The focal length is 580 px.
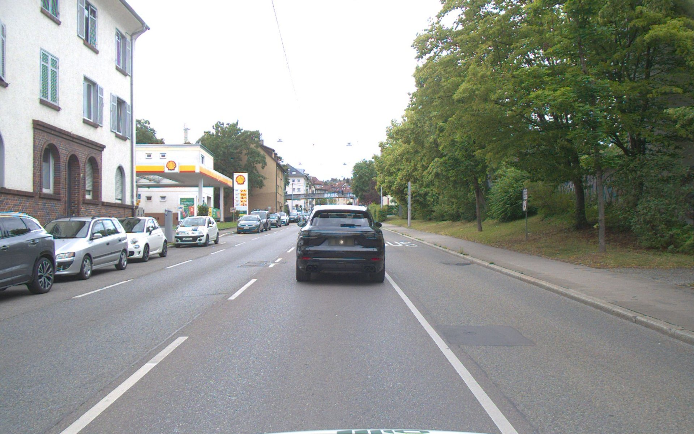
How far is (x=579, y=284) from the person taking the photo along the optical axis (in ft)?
38.6

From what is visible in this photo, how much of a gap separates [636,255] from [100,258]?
14.4 m

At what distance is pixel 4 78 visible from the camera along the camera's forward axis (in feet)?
59.9

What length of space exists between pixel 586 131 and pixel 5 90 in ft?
58.0

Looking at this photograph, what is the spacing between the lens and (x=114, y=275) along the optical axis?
15307 mm

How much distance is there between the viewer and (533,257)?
59.1ft

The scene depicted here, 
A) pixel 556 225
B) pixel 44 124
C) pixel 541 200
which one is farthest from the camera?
pixel 541 200

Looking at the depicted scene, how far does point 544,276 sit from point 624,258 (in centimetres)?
367

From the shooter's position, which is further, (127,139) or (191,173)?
(191,173)

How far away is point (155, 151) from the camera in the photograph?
7664cm

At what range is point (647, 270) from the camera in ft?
45.6

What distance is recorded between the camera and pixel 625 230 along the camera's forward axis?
21.1 m

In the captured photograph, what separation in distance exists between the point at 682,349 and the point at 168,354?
19.1ft

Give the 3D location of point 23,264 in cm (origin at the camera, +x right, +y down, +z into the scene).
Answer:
(-632, 93, 1120)

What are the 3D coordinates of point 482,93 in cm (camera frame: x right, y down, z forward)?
(440, -385, 1972)

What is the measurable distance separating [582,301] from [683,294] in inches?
62.8

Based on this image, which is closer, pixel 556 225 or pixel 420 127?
pixel 556 225

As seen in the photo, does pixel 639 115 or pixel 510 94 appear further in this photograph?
pixel 510 94

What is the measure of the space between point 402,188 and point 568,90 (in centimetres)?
4060

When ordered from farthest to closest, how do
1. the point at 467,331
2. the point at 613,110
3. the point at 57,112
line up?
1. the point at 57,112
2. the point at 613,110
3. the point at 467,331

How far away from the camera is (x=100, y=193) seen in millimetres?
25447

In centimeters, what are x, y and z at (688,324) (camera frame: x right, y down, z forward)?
(442, 139, 768)

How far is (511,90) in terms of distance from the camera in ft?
63.2
